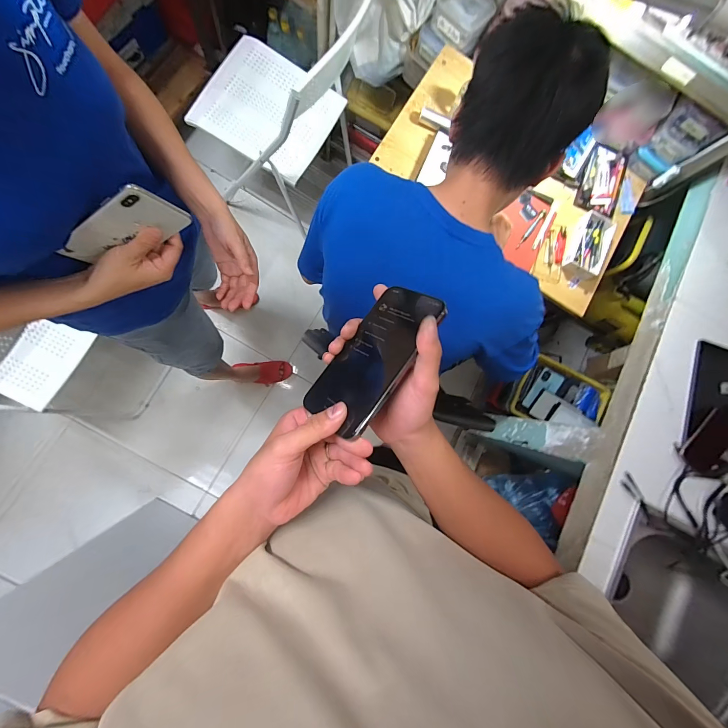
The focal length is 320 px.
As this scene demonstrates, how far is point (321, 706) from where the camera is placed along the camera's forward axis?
184 millimetres

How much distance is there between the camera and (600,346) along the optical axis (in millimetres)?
1381

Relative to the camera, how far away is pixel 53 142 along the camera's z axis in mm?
347

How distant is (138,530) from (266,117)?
132.4 cm

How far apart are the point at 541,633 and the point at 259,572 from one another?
0.728 ft

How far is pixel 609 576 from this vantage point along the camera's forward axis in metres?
0.65

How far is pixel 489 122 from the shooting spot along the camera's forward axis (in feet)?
1.44

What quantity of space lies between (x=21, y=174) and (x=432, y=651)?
57.1 cm

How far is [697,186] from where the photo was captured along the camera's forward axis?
814 mm

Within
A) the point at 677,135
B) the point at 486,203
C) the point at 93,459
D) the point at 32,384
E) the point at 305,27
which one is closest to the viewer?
the point at 486,203

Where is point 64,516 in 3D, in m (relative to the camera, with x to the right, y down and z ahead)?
(-1.173, 0.596, 1.269)

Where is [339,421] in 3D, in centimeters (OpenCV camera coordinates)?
(-2.1, 5.0, 28.4)

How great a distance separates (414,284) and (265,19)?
4.275ft

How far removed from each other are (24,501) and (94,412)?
40.9 centimetres

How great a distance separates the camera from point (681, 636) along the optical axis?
72.8 centimetres

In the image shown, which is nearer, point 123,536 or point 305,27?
point 123,536

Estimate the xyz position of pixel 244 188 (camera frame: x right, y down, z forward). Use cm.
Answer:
(-50.4, -74.2, 136.7)

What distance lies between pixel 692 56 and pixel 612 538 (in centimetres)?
94.1

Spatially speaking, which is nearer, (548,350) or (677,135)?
(677,135)

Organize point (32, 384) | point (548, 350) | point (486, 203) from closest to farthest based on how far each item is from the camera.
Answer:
point (486, 203) < point (32, 384) < point (548, 350)

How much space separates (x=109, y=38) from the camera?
102.9 centimetres

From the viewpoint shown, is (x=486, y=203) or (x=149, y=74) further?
(x=149, y=74)

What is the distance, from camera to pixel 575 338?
1.44 metres
